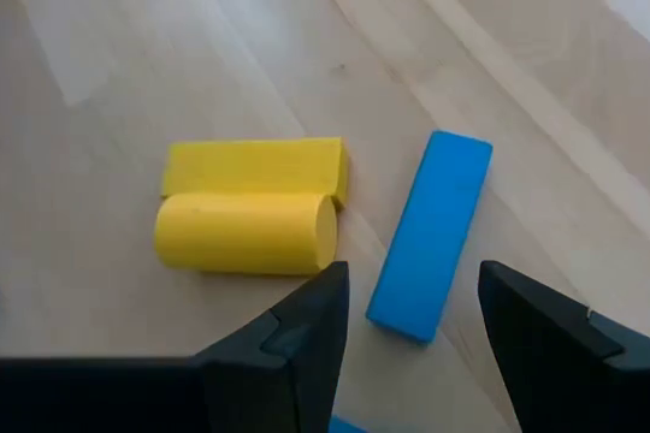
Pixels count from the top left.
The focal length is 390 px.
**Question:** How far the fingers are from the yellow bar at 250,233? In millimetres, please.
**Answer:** About 62 mm from the yellow bar at 250,233.

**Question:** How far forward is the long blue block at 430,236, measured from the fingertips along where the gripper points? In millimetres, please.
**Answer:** Roughly 34 mm.

